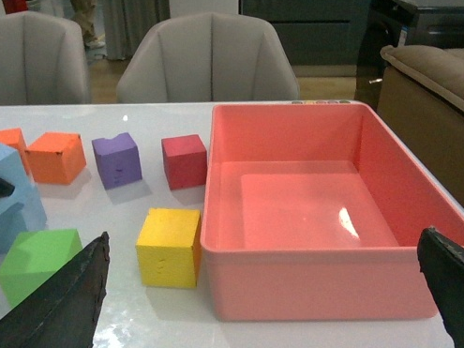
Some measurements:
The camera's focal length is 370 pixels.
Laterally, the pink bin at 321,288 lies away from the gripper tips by 3.4in right.
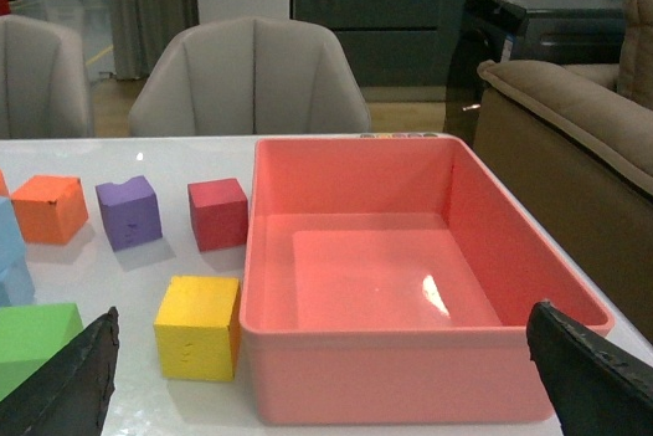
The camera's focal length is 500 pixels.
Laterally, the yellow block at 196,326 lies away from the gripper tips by 2.3in left.
